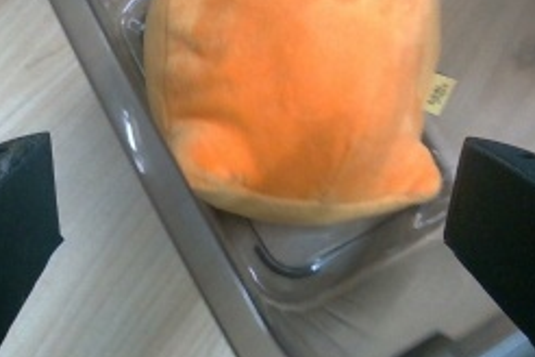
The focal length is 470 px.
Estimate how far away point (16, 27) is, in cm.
27.5
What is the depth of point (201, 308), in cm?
23.4
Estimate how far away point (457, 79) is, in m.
0.268
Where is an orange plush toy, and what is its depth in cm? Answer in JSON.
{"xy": [294, 29], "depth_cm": 15.6}
